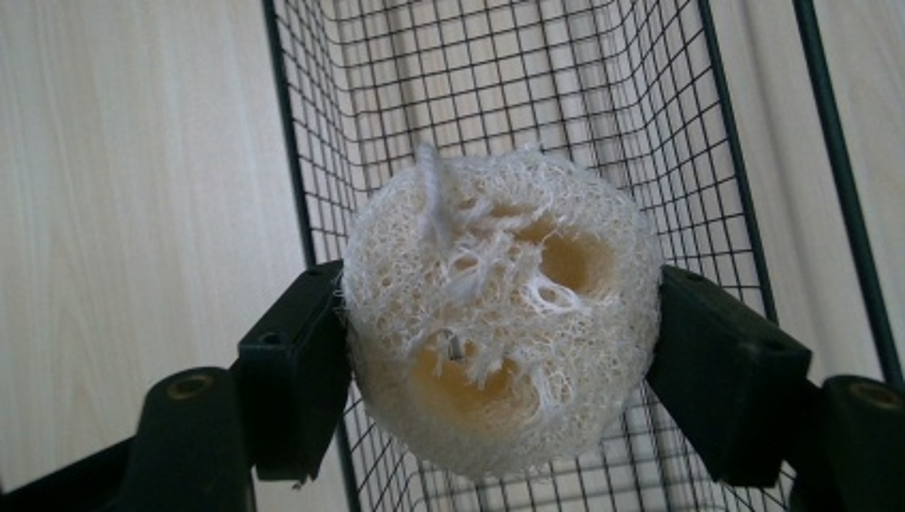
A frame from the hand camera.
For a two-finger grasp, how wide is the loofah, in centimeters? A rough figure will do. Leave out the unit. 5
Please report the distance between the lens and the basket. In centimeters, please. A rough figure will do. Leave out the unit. 23
